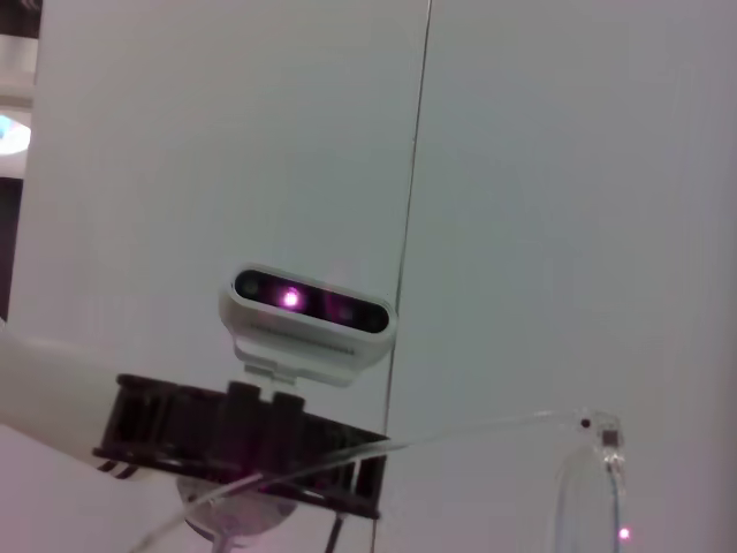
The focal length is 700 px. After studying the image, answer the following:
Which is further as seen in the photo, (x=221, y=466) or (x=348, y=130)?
(x=348, y=130)

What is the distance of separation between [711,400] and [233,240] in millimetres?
527

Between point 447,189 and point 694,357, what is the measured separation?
314 mm

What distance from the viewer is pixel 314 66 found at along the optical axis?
2.465 ft

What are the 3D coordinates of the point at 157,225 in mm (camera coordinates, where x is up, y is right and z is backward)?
(56, -232, -742)

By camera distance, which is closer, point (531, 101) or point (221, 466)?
point (221, 466)

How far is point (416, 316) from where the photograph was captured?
2.458 ft

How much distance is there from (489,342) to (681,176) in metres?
0.27

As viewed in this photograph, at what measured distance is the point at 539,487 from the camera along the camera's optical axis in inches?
29.37

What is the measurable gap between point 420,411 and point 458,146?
28.8 centimetres

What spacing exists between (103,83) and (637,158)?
574 mm

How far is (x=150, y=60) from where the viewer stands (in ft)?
2.45

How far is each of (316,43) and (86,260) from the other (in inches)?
13.19

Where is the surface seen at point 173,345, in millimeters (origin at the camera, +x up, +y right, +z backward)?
(-70, -214, -737)

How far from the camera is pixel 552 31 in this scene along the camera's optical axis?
2.441ft

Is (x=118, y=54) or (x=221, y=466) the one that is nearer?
(x=221, y=466)

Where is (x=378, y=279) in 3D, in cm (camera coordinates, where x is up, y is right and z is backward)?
(-0.1, 0.2, -74.7)

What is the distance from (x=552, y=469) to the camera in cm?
74.7

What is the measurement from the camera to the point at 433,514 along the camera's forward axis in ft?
2.42

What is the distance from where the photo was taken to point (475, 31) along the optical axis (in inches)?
29.52

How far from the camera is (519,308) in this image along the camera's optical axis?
752mm
